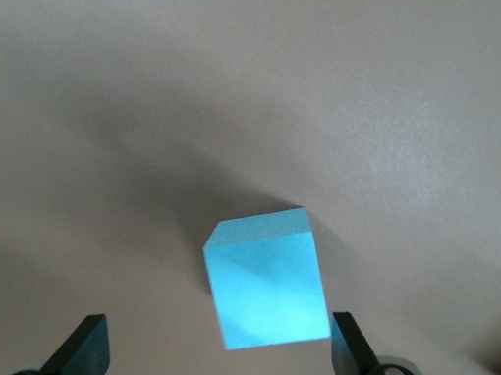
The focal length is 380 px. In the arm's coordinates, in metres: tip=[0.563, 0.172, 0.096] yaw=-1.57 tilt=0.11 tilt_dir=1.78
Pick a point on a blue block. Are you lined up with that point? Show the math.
Blue block: pixel (259, 257)
Going straight down, the gripper lands at: (233, 281)
Offset right in the picture ≈ 0.014 m
Offset up in the picture ≈ 0.013 m
Picture right, in the arm's axes = (cos(yaw), sin(yaw)) = (cos(-1.57), sin(-1.57)) = (0.001, -1.000)
Picture up, in the arm's axes = (-sin(yaw), cos(yaw)) = (1.000, 0.001)
Move = offset right · picture right + offset up · picture up = 0.014 · (0.001, -1.000) + 0.013 · (1.000, 0.001) = (0.013, -0.014) m
New position = tip + move = (0.563, 0.172) + (0.013, -0.014) = (0.576, 0.158) m
Distance to move = √(0.013² + (-0.014)²) = 0.019 m
Lined up (within 0.02 m)? 0.019 < 0.02, so yes
